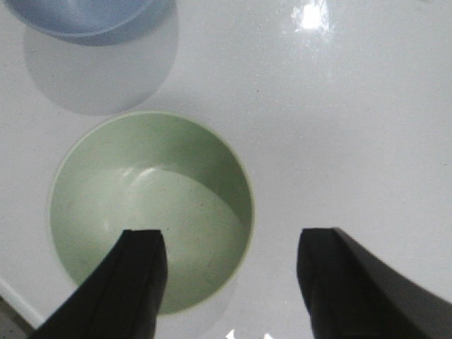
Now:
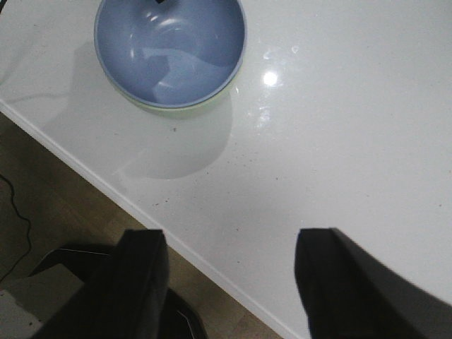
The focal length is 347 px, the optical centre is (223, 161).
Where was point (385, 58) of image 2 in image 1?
out of view
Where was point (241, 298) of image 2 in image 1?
out of view
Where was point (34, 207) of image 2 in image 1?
hidden
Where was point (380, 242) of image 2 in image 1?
out of view
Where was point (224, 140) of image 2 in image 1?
[223, 308]
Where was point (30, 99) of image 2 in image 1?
out of view
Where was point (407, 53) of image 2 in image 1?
out of view
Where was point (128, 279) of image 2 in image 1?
on the gripper
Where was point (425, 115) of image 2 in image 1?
out of view
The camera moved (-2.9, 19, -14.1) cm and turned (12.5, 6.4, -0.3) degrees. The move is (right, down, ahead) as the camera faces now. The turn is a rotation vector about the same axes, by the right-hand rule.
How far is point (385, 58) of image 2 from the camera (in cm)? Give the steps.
Match in image 1: out of view, so can't triangulate
Depth by eye: about 42.0 cm
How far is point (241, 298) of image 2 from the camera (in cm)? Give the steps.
Match in image 1: out of view, so can't triangulate
Depth by eye: about 32.5 cm
